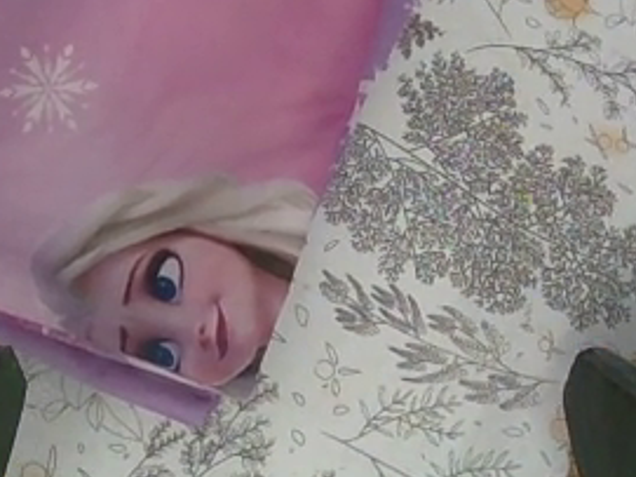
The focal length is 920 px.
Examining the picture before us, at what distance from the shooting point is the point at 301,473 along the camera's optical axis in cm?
36.4

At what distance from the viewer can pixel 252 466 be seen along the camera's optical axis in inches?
14.22

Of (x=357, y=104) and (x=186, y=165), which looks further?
(x=357, y=104)

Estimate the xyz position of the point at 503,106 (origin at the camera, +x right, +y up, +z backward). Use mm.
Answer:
(82, 58, -406)

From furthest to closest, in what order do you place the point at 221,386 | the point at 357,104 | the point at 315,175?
1. the point at 357,104
2. the point at 315,175
3. the point at 221,386

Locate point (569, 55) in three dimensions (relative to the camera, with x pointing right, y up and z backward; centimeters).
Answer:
(11.4, 8.3, -41.6)

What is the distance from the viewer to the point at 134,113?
34.6 cm

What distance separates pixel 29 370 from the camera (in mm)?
352

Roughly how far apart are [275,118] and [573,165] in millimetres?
141

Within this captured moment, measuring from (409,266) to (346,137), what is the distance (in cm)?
6.1

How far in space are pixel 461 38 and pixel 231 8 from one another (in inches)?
4.40

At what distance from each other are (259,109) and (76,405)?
0.135 metres

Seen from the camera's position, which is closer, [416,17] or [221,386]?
[221,386]

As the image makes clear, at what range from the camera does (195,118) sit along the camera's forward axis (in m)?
0.351

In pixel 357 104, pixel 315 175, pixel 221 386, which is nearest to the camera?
pixel 221 386

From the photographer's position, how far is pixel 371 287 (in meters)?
0.382

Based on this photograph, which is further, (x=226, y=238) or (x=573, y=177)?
(x=573, y=177)

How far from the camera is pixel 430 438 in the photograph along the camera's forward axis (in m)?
0.376

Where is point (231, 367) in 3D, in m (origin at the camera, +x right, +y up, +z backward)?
(-0.032, -0.048, -0.339)

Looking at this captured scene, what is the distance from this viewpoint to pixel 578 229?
403 mm

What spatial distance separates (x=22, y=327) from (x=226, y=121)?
109mm

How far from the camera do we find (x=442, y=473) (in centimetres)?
37.5

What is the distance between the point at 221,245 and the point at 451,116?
0.122 m
